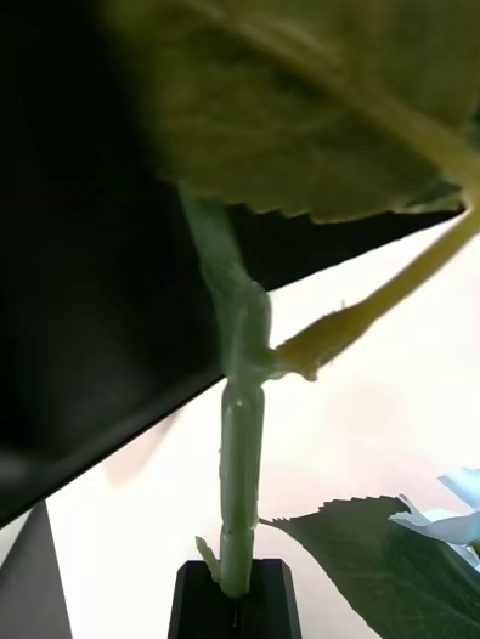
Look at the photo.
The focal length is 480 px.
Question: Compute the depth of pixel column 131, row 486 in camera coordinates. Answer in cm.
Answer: Depth: 47.1 centimetres.

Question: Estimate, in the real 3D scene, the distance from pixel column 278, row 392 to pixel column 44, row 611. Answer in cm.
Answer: Around 221.3 centimetres, point to point.

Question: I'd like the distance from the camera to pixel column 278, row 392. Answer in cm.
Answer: 36.2 centimetres from the camera.

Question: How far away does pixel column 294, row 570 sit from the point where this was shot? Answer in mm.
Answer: It's roughly 289 millimetres from the lens.

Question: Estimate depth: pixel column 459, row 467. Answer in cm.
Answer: Around 24.1 centimetres.

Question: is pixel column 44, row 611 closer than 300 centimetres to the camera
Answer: Yep.

